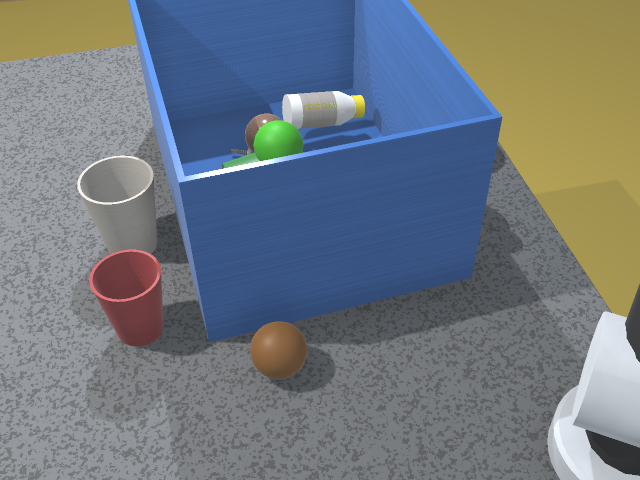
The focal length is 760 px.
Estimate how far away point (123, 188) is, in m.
0.876
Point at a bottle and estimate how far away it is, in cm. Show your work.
Position in the image: (321, 109)
Endpoints: (282, 112), (364, 106)
Span in the image = √((364 − 282)² + (112 − 106)²) = 82 px
True span ≈ 10.8 cm
Distance = focal length × true span / span in the image = 760 × 10.8 / 82 = 100.1 cm
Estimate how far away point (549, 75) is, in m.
2.642
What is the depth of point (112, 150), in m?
1.023
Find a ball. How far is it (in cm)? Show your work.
Position in the image: (278, 350)
Endpoints: (278, 321), (278, 378)
Span in the image = 378 − 321 = 57 px
True span ≈ 5.5 cm
Distance = focal length × true span / span in the image = 760 × 5.5 / 57 = 73.3 cm
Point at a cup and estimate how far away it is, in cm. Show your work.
Position in the image: (127, 215)
Endpoints: (87, 207), (154, 203)
Span in the image = √((154 − 87)² + (207 − 203)²) = 67 px
True span ≈ 7.1 cm
Distance = focal length × true span / span in the image = 760 × 7.1 / 67 = 80.5 cm
